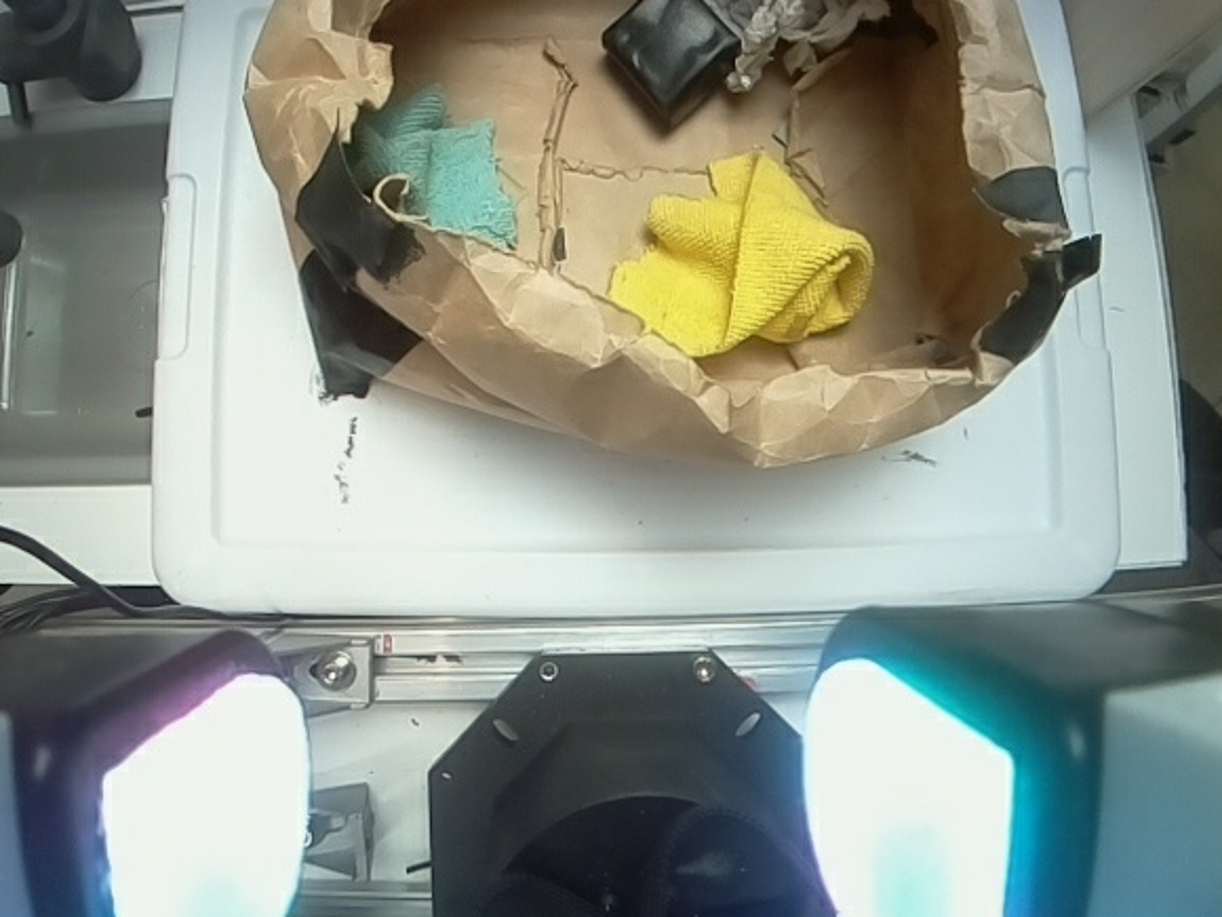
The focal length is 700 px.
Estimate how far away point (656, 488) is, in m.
0.283
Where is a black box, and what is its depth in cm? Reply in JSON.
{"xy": [668, 41], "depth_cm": 27.8}
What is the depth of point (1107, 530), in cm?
28.0
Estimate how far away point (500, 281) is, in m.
0.182
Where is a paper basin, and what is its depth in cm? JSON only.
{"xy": [525, 323], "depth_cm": 18.1}
